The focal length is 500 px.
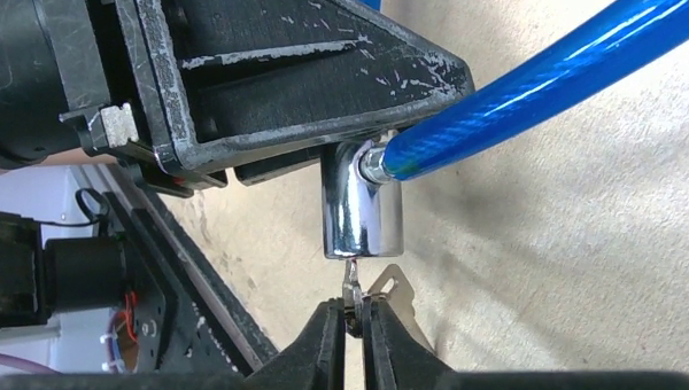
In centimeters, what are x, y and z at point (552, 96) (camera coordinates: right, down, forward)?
(3.8, -1.8, 8.9)

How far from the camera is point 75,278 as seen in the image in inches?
15.74

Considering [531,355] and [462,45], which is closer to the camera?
[531,355]

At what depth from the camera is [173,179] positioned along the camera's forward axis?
0.148 metres

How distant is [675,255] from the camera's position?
0.121 m

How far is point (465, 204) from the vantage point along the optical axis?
17.2 cm

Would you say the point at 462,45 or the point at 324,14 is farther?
the point at 462,45

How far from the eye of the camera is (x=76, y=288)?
0.401m

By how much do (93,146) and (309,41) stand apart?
6.1 cm

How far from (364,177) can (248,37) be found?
49 mm

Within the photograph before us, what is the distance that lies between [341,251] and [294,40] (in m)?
0.060

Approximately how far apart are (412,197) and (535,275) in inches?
2.26

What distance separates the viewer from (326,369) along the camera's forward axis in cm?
8.4

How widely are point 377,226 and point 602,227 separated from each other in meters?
0.063

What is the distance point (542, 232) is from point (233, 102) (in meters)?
0.098

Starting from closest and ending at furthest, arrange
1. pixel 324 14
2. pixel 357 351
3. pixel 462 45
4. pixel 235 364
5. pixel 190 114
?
1. pixel 190 114
2. pixel 324 14
3. pixel 462 45
4. pixel 357 351
5. pixel 235 364

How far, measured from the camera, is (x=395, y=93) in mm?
138

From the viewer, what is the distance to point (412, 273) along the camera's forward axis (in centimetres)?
19.2

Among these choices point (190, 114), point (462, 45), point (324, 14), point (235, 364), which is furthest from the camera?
point (235, 364)

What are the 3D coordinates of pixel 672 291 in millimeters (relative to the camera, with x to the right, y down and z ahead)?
(83, 25, 122)

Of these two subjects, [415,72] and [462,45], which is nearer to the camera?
[415,72]

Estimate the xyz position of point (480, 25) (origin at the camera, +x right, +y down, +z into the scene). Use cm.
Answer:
(4.6, -5.7, 16.8)

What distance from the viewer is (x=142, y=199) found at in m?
0.449
